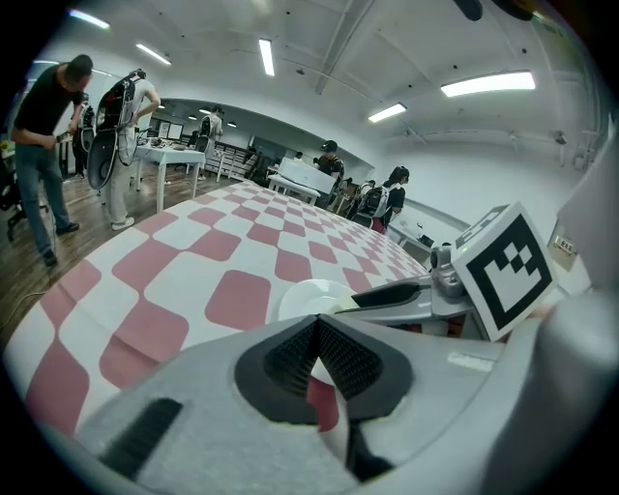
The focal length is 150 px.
Question: Has the point at (202, 309) got more than 6 cm of space between it and the camera?
Answer: Yes

Question: Distance of the point at (196, 341) from the lens, in centimeters?
Answer: The depth is 9.3 cm.

Question: Which is nearer to us in this shot, the plate or the point at (260, 131)?
Answer: The closer one is the plate.

